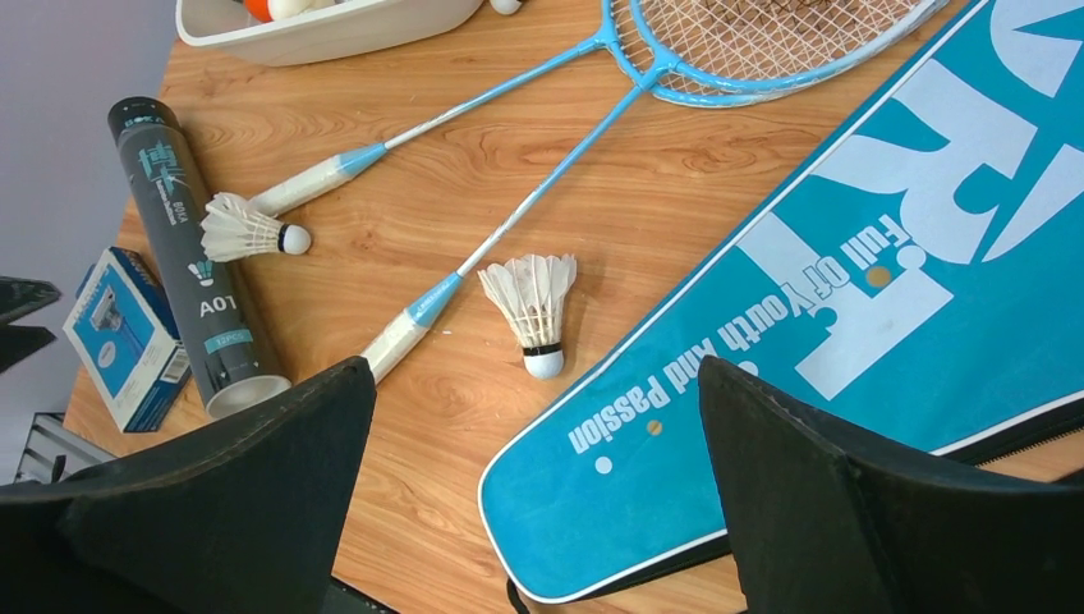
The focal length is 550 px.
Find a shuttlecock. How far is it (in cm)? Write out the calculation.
Location: (528, 284)
Edges: (527, 256), (527, 370)
Apparent span = 370 - 256 = 114 px
Physical span ≈ 7.8 cm
Depth = focal length * physical span / apparent span = 550 * 7.8 / 114 = 37.6 cm
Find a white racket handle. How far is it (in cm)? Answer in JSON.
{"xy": [400, 335], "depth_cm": 41.6}
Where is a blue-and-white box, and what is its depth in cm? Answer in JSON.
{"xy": [118, 326], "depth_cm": 58.5}
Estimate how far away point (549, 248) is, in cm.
40.3
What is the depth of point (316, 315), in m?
0.497
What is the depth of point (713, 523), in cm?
30.5
